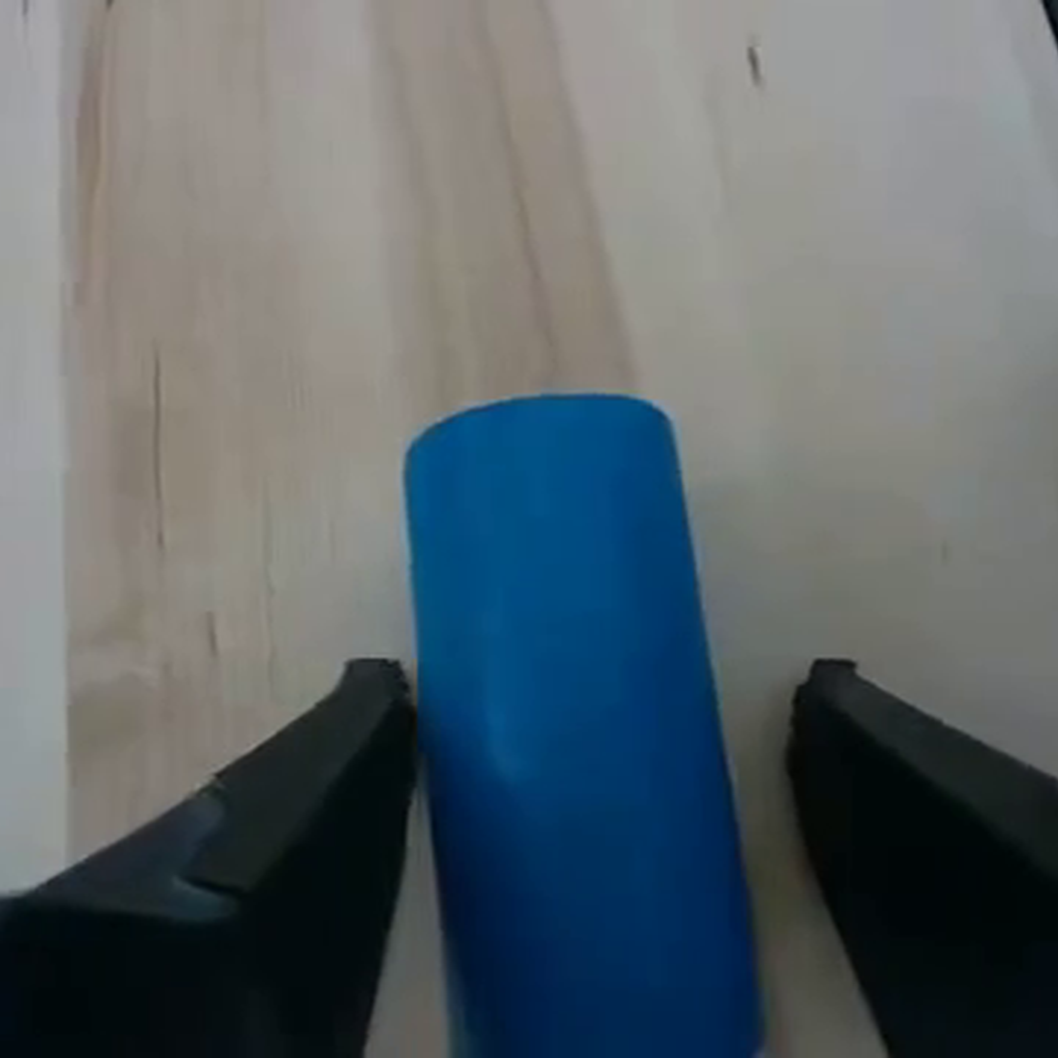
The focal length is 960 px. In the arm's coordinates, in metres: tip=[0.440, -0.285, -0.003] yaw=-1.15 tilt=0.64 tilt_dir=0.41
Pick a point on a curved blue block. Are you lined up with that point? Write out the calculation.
Curved blue block: at (580, 794)
Spot straight below the gripper: (606, 704)
Offset right in the picture ≈ -0.005 m
Offset up in the picture ≈ -0.011 m
Picture right, in the arm's axes = (cos(yaw), sin(yaw)) = (cos(-1.15), sin(-1.15)) = (0.408, -0.913)
Picture up, in the arm's axes = (-sin(yaw), cos(yaw)) = (0.913, 0.408)
Move = offset right · picture right + offset up · picture up = -0.005 · (0.408, -0.913) + (-0.011) · (0.913, 0.408) = (-0.012, 0.000) m
Goal = tip + move = (0.440, -0.285) + (-0.012, 0.000) = (0.428, -0.285) m
Length of the move = √((-0.012)² + 0.000²) = 0.012 m
Lined up (within 0.02 m)? 0.012 < 0.02, so yes
